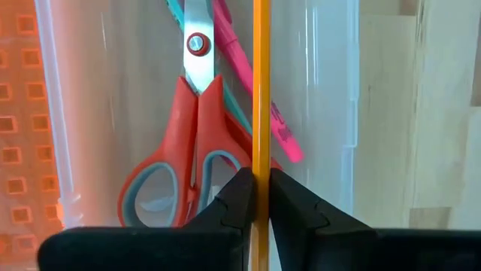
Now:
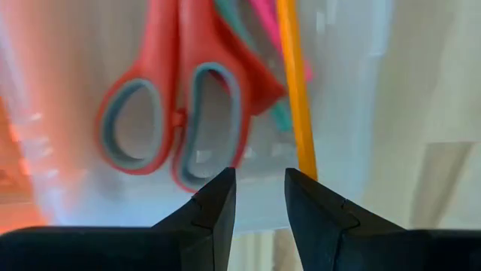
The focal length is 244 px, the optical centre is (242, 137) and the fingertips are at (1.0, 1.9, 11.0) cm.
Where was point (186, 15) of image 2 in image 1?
[201, 113]
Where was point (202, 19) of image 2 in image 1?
[214, 116]
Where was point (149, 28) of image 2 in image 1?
[171, 123]
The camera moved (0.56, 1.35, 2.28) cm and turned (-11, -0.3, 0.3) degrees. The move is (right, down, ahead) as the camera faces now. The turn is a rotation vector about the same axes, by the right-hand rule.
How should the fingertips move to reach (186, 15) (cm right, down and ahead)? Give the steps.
Same point in image 1: (201, 113)
Lens distortion: small
Without the rotation = (201, 113) rotated by (11, 0.3, -0.3) degrees = (201, 64)
Shift in y = 64 - 15 = 49 px
Pixels from centre = 64 - 137 = -73 px
Depth = (focal length * move down - pixels from centre * move ahead) / shift = (244 * 1.35 - (-73) * 2.28) / 49 = (329.4 - (-166.44)) / 49 = 495.84 / 49 = 10.1 cm
Right of the camera = (x - centre x) * depth / focal length = (186 - 242) * 10.1 / 244 = -2.3 cm
Down from the camera = (y - centre y) * depth / focal length = (15 - 137) * 10.1 / 244 = -5.0 cm
From the fingertips = (right, down, depth) - fingertips = (-2.3, -5.0, 10.1) - (1.0, 1.9, 11.0) = (-3.3, -6.9, -0.9) cm
Is that point where the fingertips would close? no
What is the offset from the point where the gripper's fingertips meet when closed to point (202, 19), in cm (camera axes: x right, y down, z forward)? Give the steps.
Same point in image 1: (214, 116)
Lens distortion: small
Without the rotation = (214, 116) rotated by (11, 0.3, -0.3) degrees = (214, 68)
Shift in y = 68 - 19 = 49 px
Pixels from centre = 68 - 137 = -69 px
Depth = (focal length * move down - pixels from centre * move ahead) / shift = (244 * 1.35 - (-69) * 2.28) / 49 = (329.4 - (-157.32)) / 49 = 486.72 / 49 = 9.9 cm
Right of the camera = (x - centre x) * depth / focal length = (202 - 242) * 9.9 / 244 = -1.6 cm
Down from the camera = (y - centre y) * depth / focal length = (19 - 137) * 9.9 / 244 = -4.8 cm
From the fingertips = (right, down, depth) - fingertips = (-1.6, -4.8, 9.9) - (1.0, 1.9, 11.0) = (-2.6, -6.7, -1.1) cm
Is that point where the fingertips would close? no
